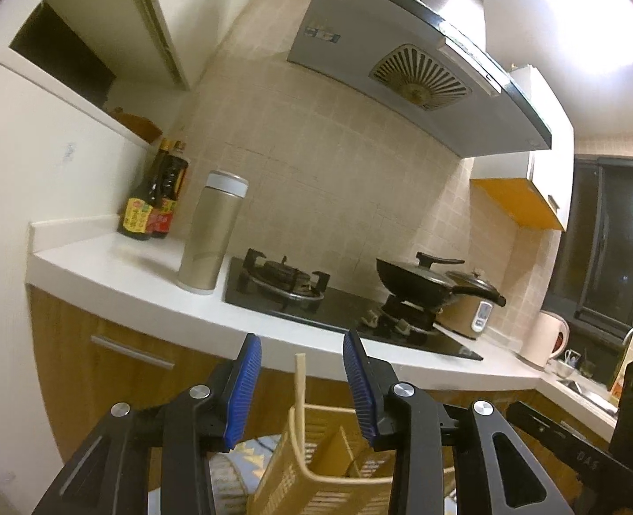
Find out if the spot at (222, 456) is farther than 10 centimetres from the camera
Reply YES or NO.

YES

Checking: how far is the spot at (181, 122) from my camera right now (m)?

0.769

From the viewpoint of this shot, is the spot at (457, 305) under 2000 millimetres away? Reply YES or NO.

YES

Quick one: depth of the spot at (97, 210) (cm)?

45.2

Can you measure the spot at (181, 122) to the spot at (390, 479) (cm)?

102.3

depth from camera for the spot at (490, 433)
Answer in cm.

5.1

